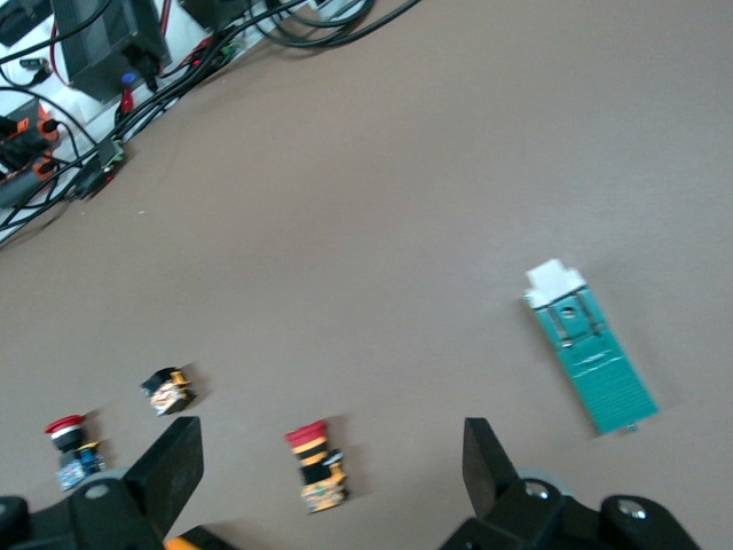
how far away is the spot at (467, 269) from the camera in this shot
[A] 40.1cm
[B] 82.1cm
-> [A]
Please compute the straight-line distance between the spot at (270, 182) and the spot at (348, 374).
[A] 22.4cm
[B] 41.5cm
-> [A]
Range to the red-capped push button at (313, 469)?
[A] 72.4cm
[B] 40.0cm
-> [B]
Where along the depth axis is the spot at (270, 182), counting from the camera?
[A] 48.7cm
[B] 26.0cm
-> [A]
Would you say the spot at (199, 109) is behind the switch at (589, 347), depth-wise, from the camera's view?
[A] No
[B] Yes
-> [B]
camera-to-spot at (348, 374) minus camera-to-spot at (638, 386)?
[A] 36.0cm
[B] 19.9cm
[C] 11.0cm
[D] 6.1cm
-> [C]
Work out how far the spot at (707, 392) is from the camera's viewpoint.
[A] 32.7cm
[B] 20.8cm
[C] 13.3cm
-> [A]
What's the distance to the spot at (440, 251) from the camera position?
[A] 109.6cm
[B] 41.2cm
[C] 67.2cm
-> [B]
